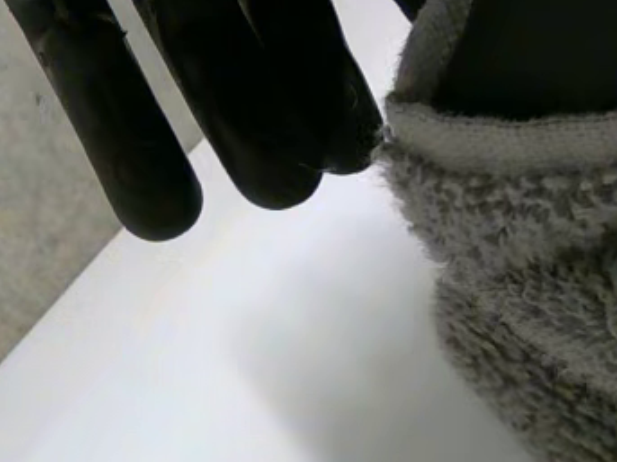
[request] How far into the scene is pixel <76, 373>, counting from the camera in cm?
[reply] 41.1
[request] Let me check the distance from pixel <295, 223> to pixel <380, 69>. Report lengths in cm.
[reply] 11.2
[request] Depth of pixel <72, 254> minus depth of pixel <304, 232> in cm?
[reply] 17.0
[request] Give the depth of pixel <295, 223> relative to the camera. Report lengths in cm.
[reply] 35.3
[request] i need the depth for pixel <45, 112>
Report lengths in cm.
[reply] 48.8
[request] Say the depth of pixel <380, 69>. Report lengths in cm.
[reply] 40.2
[request] Report the depth value at pixel <207, 256>. Report lengths in cm.
[reply] 39.6
